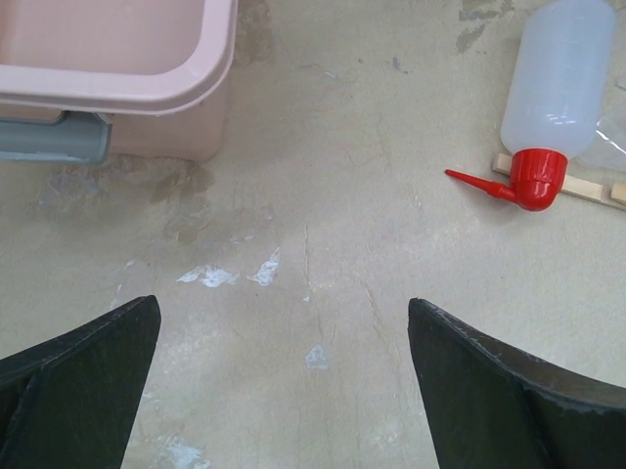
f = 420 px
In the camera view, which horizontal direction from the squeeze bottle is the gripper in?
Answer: left
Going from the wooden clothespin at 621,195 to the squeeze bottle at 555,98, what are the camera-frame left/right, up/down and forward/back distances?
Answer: left by 67 millimetres, up by 63 millimetres, back by 29 millimetres
